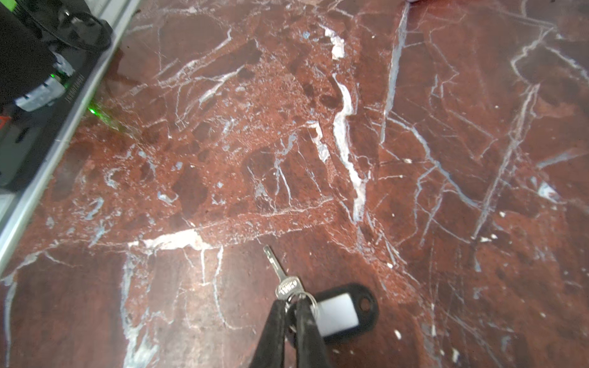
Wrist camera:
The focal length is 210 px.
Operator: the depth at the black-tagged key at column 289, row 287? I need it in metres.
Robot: 0.117 m
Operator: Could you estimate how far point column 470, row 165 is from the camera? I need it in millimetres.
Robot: 146 mm
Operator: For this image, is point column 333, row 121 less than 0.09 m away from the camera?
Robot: nope
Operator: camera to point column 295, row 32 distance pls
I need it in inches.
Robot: 8.8 in
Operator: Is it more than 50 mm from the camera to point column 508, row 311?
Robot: yep
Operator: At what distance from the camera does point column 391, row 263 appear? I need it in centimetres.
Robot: 12.2 cm
